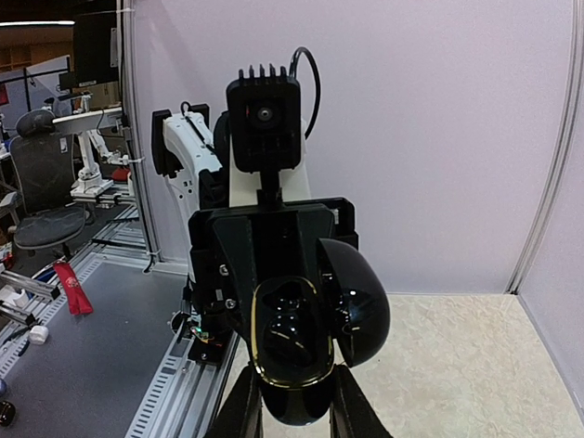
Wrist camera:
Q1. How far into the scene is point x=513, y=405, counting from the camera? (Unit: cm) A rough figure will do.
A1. 42 cm.

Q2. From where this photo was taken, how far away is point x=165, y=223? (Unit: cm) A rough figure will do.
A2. 78 cm.

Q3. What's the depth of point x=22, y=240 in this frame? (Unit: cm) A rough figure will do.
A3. 145 cm.

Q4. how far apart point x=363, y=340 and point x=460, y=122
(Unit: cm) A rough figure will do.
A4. 65 cm.

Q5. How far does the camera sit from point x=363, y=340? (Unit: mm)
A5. 73 mm.

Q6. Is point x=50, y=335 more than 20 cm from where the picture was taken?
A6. Yes.

